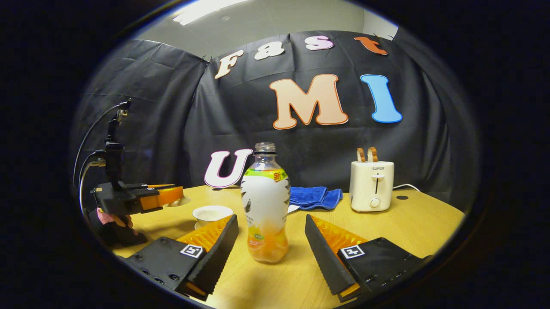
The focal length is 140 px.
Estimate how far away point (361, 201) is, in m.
0.344
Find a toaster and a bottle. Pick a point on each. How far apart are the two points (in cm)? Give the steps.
Toaster: pixel (371, 186), depth: about 32.7 cm
Bottle: pixel (266, 206), depth: about 16.1 cm
Difference across the image: about 29.6 cm
Depth difference = 32.7 - 16.1 = 16.6 cm
Total distance = sqrt(difference across the image^2 + depth difference^2) = sqrt(29.6^2 + 16.6^2) = 33.9 cm
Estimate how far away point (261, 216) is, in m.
0.162
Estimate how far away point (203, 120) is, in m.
0.854
